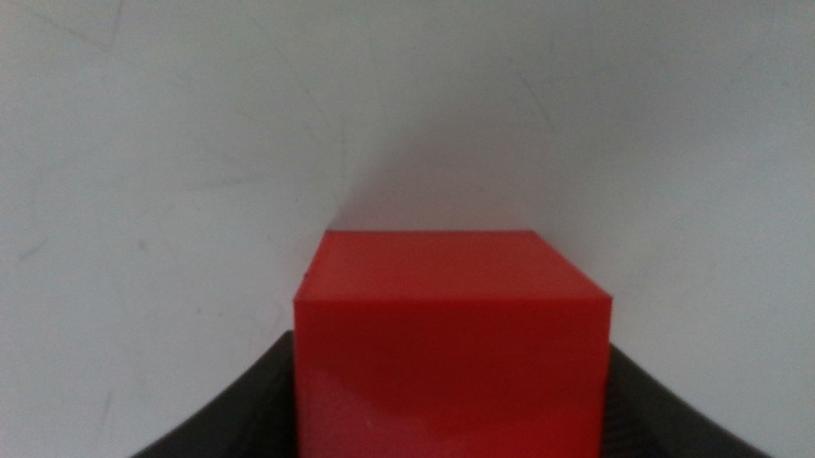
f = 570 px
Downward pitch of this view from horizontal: 78°
